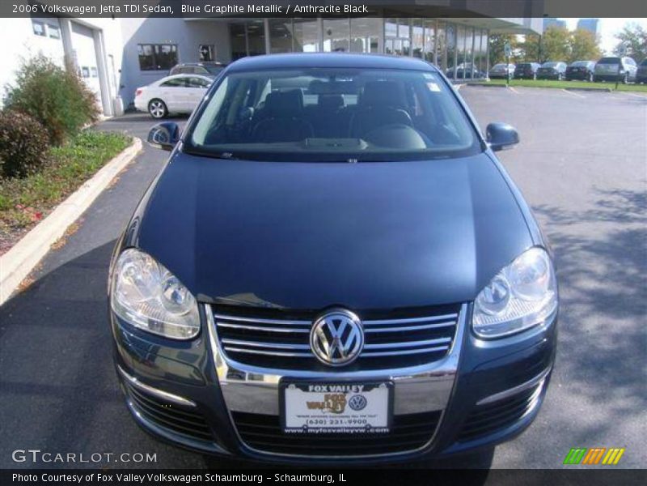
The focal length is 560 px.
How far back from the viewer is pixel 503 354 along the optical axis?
6.72 ft

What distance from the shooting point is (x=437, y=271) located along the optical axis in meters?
2.09

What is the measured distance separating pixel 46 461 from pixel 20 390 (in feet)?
2.15

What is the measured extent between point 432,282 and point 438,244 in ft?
0.76

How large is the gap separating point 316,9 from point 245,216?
24.8 metres

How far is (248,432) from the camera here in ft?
6.69

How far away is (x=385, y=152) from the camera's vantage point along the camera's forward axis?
302 centimetres

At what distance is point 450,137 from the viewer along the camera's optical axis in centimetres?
328

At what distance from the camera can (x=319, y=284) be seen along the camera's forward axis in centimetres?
203

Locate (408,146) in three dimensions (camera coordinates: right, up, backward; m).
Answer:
(0.48, 0.54, -3.13)

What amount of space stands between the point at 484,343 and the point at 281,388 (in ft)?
2.45

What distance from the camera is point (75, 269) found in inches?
180

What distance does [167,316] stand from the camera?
2.09 metres

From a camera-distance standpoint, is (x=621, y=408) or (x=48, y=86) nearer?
(x=621, y=408)

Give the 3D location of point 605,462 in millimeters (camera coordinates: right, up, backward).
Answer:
(1260, -981, -2508)

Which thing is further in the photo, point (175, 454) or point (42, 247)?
point (42, 247)

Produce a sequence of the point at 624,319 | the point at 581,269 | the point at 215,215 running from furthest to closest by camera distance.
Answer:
the point at 581,269, the point at 624,319, the point at 215,215

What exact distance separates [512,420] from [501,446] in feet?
1.63

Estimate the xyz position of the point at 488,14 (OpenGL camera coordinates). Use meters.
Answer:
(9.15, 12.65, -31.06)

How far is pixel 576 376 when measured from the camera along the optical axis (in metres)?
3.13

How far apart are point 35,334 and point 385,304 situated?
262cm

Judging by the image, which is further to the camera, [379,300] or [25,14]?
[25,14]

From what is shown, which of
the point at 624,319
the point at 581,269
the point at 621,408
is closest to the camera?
the point at 621,408
